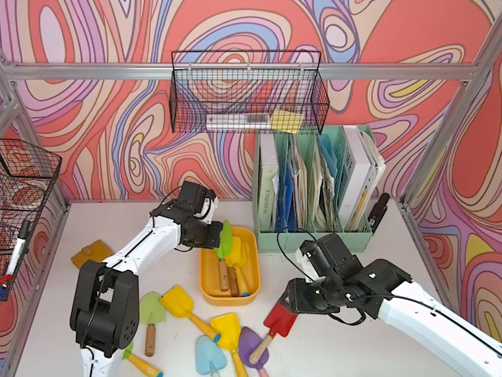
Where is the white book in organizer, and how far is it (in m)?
(364, 181), 0.987 m
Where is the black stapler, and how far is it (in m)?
(379, 208), 1.171 m
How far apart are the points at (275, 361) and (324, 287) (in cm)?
32.3
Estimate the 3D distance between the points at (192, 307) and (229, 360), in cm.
17.7
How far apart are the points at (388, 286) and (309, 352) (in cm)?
42.4
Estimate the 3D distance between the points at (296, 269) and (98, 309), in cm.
33.5
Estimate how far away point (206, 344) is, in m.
0.898
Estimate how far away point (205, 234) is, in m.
0.866
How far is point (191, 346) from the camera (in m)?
0.909
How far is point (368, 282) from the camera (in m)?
0.543
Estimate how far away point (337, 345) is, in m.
0.912
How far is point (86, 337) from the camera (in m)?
0.575
